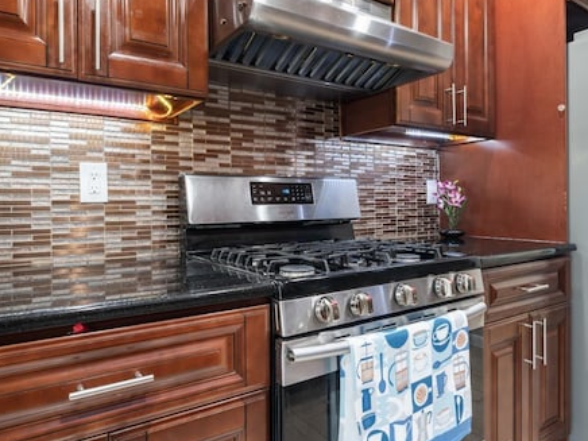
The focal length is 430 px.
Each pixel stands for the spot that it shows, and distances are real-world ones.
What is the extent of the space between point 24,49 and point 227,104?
81cm

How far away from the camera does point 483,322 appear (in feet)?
5.12

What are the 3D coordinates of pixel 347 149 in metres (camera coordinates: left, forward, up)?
(-0.26, 2.09, 0.35)

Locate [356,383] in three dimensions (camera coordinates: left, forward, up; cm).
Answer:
(-16, 113, -42)

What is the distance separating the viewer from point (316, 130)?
6.50 feet

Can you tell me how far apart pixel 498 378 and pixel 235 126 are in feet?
4.64

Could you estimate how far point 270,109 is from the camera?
6.06 feet

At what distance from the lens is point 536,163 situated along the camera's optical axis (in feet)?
6.85

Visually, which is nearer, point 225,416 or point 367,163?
point 225,416

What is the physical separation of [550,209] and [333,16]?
1.42 meters

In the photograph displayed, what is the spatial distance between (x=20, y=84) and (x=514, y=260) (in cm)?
182

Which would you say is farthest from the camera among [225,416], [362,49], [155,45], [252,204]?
[252,204]

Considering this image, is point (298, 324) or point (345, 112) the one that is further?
point (345, 112)

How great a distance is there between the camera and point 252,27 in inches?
47.8

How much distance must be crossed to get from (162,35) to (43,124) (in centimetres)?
50

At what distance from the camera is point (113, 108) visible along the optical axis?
56.2 inches

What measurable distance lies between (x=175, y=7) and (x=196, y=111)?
1.52ft

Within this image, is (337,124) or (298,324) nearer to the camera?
(298,324)

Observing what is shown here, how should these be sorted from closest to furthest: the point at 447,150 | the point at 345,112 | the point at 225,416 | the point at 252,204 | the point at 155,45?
1. the point at 225,416
2. the point at 155,45
3. the point at 252,204
4. the point at 345,112
5. the point at 447,150

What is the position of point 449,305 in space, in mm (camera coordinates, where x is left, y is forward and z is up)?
(-514, 1449, -280)

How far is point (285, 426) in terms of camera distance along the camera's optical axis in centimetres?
107

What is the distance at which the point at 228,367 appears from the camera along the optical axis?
1.01 meters

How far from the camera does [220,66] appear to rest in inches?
58.7
